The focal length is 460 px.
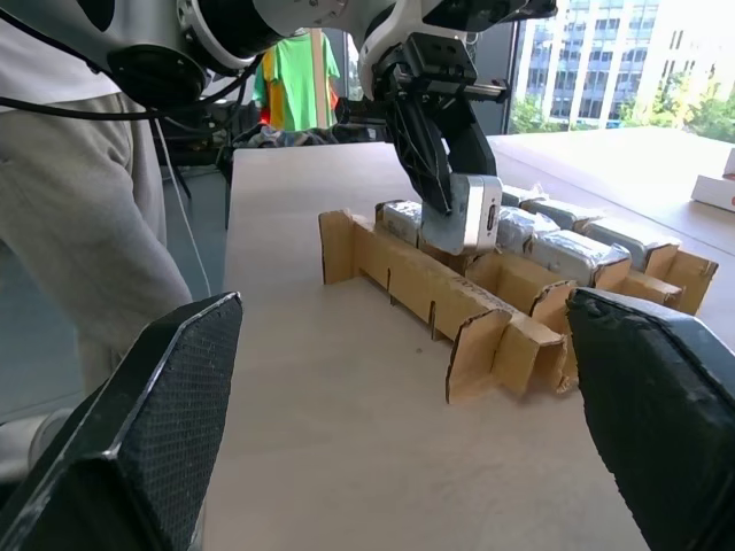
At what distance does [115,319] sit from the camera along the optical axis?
70.2 cm

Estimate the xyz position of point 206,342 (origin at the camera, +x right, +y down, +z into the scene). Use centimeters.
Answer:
(-2.8, 1.2, 8.0)

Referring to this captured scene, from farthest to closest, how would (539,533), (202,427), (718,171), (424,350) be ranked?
(718,171) > (424,350) > (539,533) > (202,427)

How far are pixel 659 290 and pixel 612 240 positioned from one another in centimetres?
4.6

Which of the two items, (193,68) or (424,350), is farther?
(193,68)

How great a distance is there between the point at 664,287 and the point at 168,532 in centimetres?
25.6

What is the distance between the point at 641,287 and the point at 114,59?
35.0cm

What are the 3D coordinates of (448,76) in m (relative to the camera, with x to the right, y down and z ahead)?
(0.046, -0.106, 0.240)

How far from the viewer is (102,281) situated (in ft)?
2.15

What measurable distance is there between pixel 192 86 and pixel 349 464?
0.28 metres

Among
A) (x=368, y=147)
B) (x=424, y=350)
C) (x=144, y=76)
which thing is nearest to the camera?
(x=424, y=350)

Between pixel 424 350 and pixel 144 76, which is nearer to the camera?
pixel 424 350

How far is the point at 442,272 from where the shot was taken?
249mm

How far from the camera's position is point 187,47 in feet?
1.02

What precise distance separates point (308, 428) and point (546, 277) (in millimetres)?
150

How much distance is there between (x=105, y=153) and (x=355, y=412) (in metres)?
0.56

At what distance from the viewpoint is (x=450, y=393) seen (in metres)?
0.21

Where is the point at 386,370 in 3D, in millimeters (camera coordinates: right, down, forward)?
(13, 49, 234)

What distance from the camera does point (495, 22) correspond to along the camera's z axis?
9.06 inches

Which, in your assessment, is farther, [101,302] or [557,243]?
[101,302]

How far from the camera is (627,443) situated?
7.4cm

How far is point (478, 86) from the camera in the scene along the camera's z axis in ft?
0.86

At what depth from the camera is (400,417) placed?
0.670 ft
